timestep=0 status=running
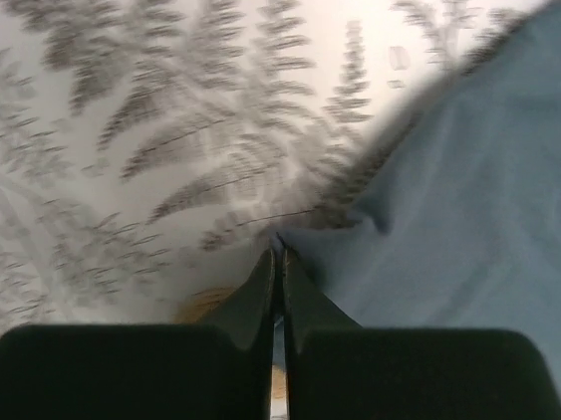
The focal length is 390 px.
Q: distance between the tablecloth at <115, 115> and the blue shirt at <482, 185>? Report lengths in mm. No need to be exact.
146 millimeters.
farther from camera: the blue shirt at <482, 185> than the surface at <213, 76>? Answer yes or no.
Yes.
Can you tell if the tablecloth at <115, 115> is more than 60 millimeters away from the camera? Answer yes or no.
Yes.
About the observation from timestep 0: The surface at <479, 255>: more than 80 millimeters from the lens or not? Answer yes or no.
Yes.
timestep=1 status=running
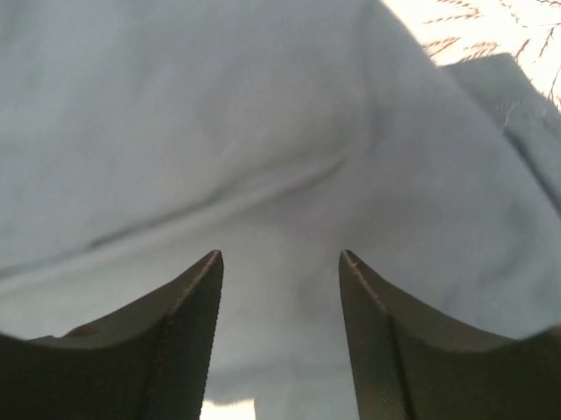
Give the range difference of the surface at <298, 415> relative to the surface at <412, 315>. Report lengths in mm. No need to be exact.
162 millimeters.
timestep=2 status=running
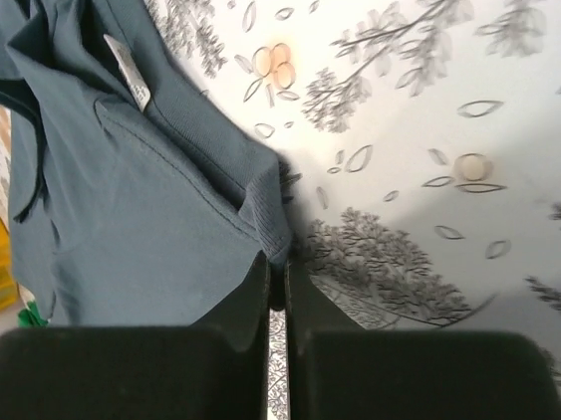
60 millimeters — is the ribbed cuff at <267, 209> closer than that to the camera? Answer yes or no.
No.
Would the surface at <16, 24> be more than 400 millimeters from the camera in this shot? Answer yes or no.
No.
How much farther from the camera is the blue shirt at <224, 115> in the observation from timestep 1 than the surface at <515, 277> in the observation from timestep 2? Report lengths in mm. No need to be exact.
126 millimeters.
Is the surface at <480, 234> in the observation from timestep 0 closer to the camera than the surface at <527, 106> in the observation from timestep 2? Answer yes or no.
No.
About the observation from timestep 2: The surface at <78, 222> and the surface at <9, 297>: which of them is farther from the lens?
The surface at <9, 297>.
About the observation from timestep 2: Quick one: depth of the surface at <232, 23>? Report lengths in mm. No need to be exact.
129 millimeters.
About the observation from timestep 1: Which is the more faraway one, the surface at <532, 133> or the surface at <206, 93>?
The surface at <206, 93>.
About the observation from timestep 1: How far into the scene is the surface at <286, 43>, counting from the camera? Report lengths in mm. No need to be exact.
203 millimeters.
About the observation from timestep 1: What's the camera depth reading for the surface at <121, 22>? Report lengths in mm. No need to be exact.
229 millimeters.
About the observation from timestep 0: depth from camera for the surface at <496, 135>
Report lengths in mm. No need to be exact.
157 millimeters.
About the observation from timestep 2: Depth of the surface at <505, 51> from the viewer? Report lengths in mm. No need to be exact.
79 millimeters.
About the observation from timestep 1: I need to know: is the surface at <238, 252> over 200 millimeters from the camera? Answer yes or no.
Yes.
